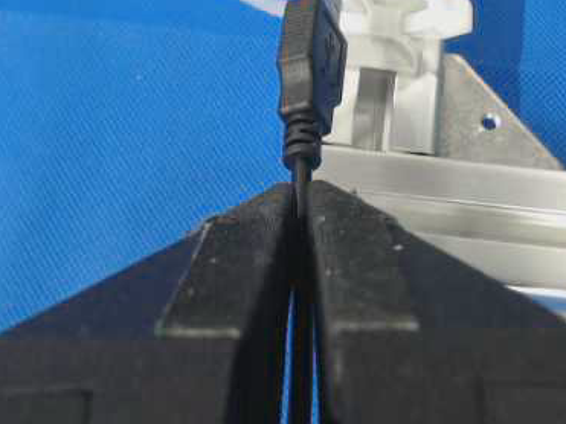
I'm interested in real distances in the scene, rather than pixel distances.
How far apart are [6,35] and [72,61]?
0.068ft

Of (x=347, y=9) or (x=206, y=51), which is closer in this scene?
(x=347, y=9)

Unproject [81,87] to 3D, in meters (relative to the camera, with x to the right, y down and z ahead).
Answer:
(-0.053, -0.033, 0.262)

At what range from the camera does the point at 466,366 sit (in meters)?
0.08

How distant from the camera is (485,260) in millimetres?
210

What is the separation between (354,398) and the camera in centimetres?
7.5

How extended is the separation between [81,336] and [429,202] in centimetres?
14.2

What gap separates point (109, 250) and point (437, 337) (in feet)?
0.56

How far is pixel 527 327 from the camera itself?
0.275 feet

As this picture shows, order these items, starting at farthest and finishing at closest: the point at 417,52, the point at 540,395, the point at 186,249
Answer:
the point at 417,52 → the point at 186,249 → the point at 540,395

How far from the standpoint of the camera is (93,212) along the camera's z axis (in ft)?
0.81

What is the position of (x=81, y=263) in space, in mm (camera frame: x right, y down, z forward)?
(-49, 12, 242)

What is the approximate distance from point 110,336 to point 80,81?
0.19 m

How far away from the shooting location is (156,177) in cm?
25.1

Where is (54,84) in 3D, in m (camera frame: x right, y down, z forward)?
(-0.060, -0.034, 0.262)

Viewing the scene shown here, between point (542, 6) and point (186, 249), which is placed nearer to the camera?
point (186, 249)

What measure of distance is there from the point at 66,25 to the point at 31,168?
0.04 m

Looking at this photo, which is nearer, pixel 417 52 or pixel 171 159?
pixel 417 52

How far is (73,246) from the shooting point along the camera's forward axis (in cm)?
24.4

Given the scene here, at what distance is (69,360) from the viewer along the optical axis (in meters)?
0.08

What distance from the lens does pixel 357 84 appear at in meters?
0.23

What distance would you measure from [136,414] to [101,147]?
188 millimetres

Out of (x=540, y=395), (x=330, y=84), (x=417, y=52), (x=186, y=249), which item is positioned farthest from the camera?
(x=417, y=52)
